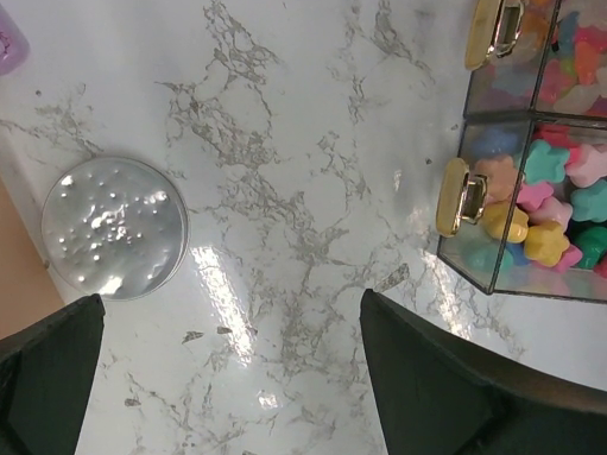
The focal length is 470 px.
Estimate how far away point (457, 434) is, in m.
0.09
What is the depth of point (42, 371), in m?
0.10
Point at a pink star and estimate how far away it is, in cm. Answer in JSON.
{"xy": [556, 210], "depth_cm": 24.8}
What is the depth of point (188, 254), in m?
0.28
